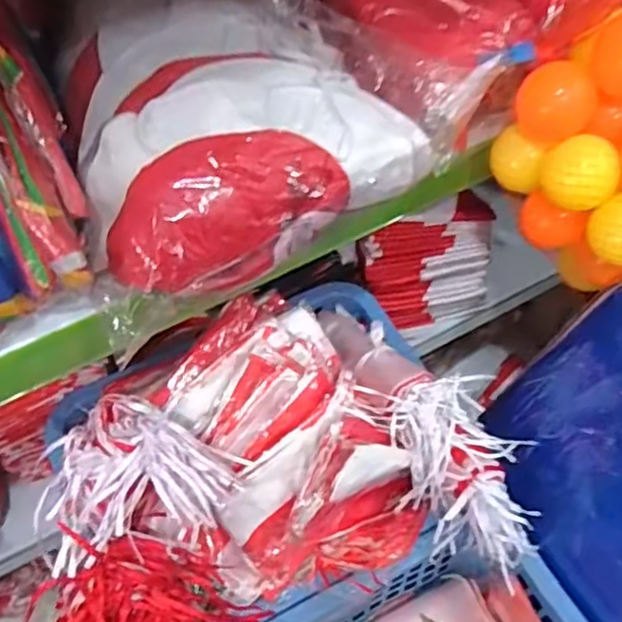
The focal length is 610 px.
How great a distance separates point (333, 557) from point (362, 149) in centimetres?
38.2

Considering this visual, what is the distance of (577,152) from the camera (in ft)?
1.608

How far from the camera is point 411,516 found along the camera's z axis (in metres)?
0.607

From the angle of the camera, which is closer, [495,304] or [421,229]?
[421,229]

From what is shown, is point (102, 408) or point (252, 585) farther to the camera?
point (252, 585)

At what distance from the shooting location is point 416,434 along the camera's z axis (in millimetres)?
600

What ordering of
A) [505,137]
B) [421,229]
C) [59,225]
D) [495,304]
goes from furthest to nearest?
[495,304], [421,229], [505,137], [59,225]

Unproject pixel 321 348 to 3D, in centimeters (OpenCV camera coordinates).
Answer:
(1.2, 4.1, 67.2)

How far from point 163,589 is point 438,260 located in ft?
1.664

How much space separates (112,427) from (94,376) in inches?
8.65

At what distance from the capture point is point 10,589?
97.4cm

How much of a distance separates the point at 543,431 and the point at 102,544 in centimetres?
44.4

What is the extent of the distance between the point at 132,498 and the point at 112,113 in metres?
0.307

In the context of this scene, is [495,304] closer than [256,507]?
No

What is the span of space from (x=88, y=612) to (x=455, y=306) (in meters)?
0.608

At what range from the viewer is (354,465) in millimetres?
555

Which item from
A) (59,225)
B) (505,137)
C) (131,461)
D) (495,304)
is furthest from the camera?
(495,304)

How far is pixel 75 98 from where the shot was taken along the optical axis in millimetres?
533

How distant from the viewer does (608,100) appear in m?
0.487

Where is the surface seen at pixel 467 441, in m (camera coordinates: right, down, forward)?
(0.155, 0.129, 0.602)

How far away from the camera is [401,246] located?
769 millimetres

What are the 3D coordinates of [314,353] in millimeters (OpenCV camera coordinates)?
(4, 44, 641)

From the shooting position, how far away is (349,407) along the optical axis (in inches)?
24.27
